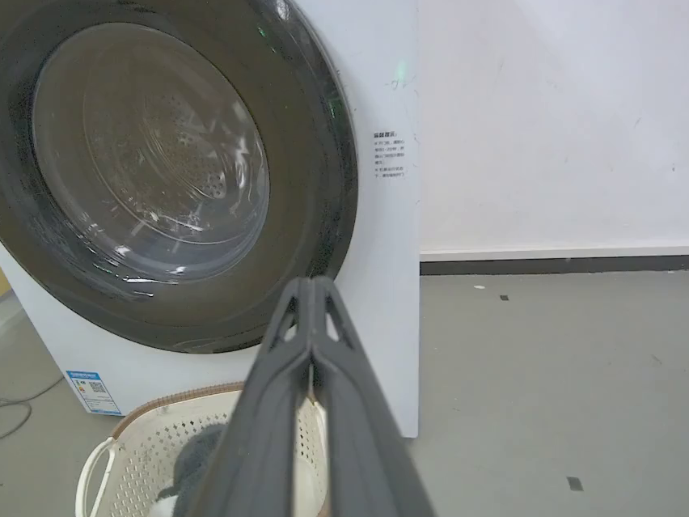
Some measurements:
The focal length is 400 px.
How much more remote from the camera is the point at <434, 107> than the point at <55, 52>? 484 millimetres
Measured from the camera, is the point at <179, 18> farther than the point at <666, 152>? no
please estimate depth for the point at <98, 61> 406 millimetres
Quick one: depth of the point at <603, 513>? 538 millimetres
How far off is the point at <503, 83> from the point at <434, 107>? 138 millimetres
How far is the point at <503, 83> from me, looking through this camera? 839 millimetres
